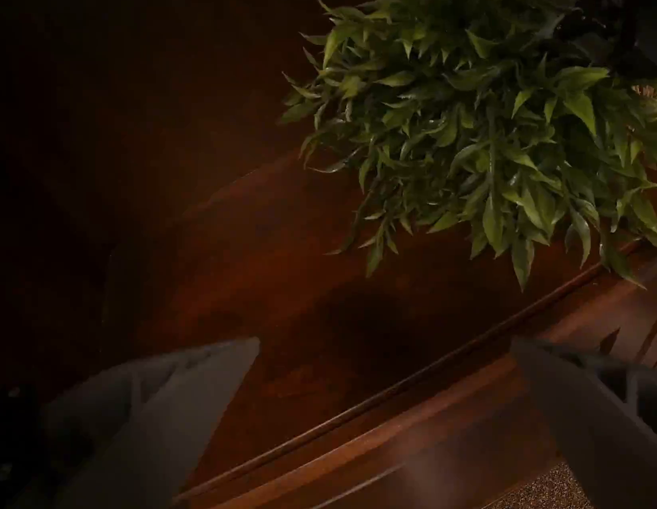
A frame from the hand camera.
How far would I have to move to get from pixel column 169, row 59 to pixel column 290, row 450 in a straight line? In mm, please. About 317mm.
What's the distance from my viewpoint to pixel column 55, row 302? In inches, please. About 12.8in.
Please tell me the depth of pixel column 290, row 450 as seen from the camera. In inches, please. About 8.9in.
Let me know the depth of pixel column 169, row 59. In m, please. About 0.322m.
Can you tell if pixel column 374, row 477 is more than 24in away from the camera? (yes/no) No.
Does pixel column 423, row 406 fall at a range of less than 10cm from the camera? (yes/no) No.
